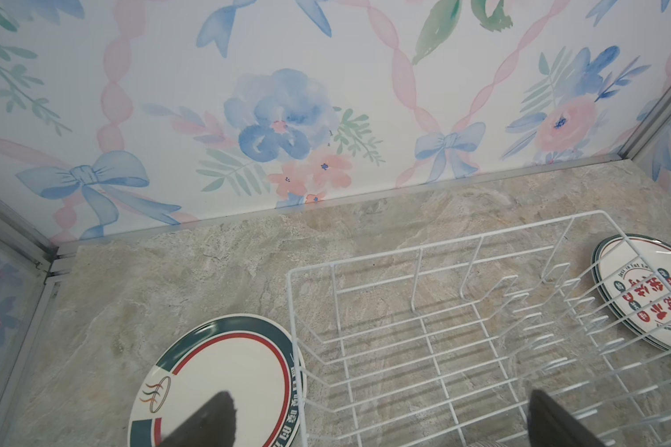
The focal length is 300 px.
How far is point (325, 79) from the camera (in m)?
0.41
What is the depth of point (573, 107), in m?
0.59
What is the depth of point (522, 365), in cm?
40.5
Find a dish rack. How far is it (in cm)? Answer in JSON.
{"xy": [430, 331], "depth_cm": 42.1}
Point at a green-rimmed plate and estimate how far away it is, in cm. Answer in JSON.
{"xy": [232, 355], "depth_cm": 36.5}
